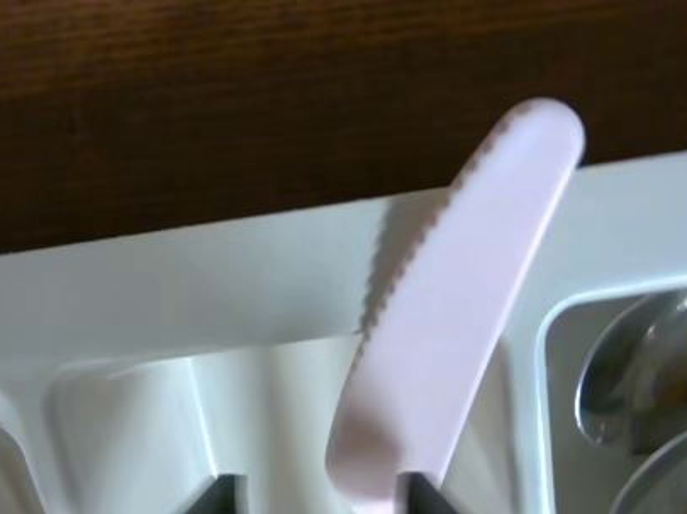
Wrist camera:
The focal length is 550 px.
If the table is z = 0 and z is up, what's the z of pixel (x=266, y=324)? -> ~4.9 centimetres.
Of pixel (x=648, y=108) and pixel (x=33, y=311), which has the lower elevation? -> Pixel (x=648, y=108).
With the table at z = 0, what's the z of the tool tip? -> ~4.8 centimetres.
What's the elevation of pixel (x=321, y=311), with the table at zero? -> ~5.0 centimetres.
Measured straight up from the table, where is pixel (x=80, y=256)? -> ~4.8 centimetres.
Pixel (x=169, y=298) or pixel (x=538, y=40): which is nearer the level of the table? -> Pixel (x=538, y=40).
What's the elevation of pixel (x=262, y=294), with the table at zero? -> ~4.9 centimetres.
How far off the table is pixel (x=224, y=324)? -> ~4.9 centimetres.
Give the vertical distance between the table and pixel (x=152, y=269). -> ~4.8 centimetres.
